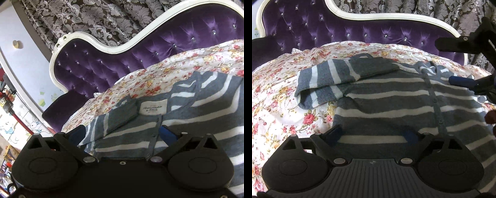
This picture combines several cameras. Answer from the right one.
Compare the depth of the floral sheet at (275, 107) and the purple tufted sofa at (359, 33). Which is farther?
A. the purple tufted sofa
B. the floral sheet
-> A
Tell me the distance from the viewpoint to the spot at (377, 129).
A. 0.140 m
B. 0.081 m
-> A
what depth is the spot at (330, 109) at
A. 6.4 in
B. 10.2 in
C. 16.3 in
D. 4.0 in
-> A
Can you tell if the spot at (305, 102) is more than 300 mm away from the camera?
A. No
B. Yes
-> A
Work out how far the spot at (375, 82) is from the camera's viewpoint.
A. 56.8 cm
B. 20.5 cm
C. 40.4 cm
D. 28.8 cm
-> B
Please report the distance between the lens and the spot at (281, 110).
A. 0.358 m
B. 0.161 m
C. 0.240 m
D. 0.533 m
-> B
